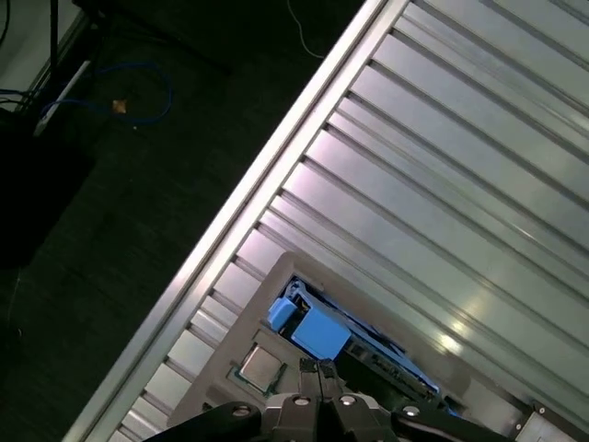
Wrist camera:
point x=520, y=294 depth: 14 inches
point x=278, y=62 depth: 47 inches
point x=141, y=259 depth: 46 inches
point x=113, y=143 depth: 47 inches
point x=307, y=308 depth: 8 inches
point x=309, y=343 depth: 8 inches
